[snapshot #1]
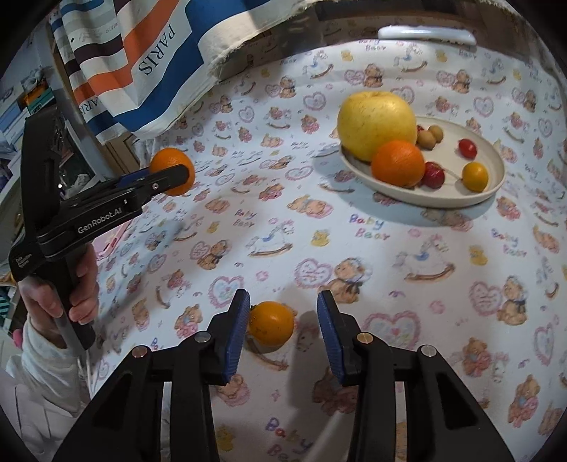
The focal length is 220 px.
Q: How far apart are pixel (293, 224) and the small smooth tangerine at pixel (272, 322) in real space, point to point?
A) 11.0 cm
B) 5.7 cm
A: A
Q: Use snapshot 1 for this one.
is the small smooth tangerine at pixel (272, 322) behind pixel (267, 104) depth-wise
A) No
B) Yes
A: A
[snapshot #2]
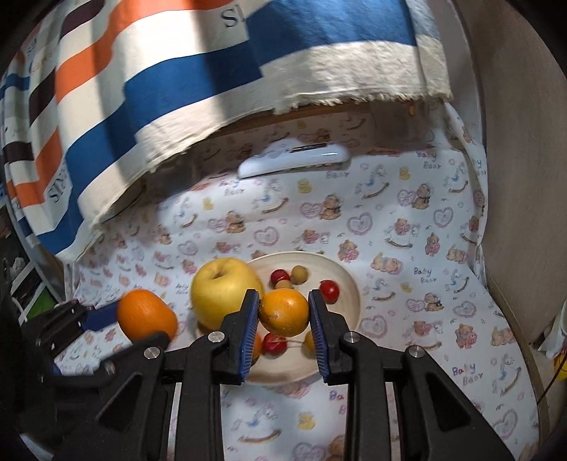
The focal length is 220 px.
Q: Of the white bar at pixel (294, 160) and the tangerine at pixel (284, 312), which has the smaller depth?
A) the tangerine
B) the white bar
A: A
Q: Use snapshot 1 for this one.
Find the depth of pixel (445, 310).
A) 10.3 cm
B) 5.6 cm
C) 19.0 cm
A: A
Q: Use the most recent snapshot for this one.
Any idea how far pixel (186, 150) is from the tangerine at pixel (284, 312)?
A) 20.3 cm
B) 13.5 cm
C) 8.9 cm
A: A
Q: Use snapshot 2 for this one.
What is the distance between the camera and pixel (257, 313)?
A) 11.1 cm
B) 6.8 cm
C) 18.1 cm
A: A
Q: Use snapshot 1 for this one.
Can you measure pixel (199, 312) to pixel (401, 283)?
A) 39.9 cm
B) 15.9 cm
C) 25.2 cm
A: B
